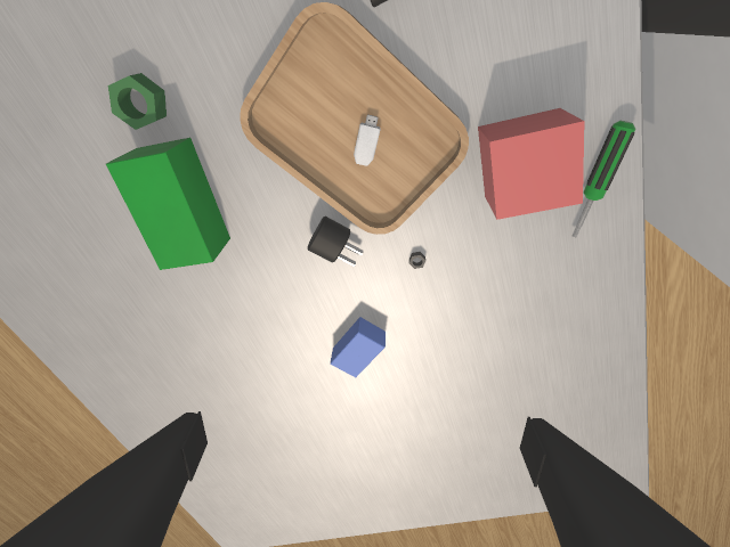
Am I right that the nut near (416, 263) is closer to the camera than the screwdriver near (606, 165), or not?
=> No
Am I right that the surface at (16, 489) is closer to the camera than the block near (533, 163), or not?
=> No
Am I right that the surface at (554, 383) is closer to the camera than the tray near (330, 109), or not?
=> No
Am I right that the plug near (366, 140) is closer to the camera than the surface at (694, 46), or not?
=> Yes
Am I right that the surface at (95, 443) is closer to the camera than the surface at (270, 328), or not?
=> No
